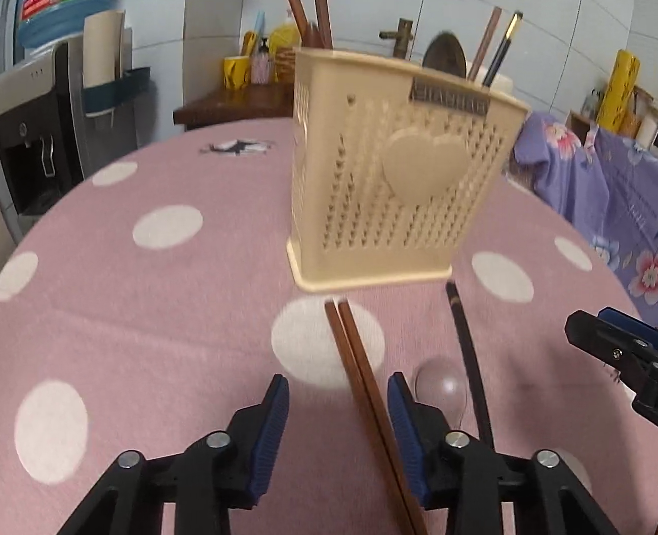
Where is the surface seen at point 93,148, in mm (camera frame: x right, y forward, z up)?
(-544, 531, 295)

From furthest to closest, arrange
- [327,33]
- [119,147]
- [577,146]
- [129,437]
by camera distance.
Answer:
[119,147] > [577,146] > [327,33] > [129,437]

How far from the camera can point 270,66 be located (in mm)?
802

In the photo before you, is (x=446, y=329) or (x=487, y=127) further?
(x=446, y=329)

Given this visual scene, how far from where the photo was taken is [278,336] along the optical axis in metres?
0.19

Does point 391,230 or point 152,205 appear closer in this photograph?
point 391,230

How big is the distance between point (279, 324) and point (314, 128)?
118 mm

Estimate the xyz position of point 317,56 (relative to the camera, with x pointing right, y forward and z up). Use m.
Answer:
(-0.006, 0.115, 0.094)

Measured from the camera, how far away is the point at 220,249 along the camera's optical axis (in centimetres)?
24.1

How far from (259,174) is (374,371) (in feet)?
0.88

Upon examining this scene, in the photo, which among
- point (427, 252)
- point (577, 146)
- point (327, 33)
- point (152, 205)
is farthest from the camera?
point (577, 146)

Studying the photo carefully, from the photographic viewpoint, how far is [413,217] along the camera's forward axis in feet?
0.65

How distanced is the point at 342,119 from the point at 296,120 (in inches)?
2.01

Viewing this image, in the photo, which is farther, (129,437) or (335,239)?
(335,239)

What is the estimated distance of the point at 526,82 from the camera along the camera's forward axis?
83.4 centimetres

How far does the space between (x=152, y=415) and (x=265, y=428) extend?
10.0 centimetres

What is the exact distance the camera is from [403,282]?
233mm

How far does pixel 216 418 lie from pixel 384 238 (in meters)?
0.15

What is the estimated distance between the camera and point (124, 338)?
16.7 centimetres

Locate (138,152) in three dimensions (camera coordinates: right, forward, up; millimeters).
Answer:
(-294, 393, 185)

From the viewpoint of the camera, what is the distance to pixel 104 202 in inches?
11.27

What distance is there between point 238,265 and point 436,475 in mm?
199

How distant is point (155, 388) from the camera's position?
14.7 centimetres
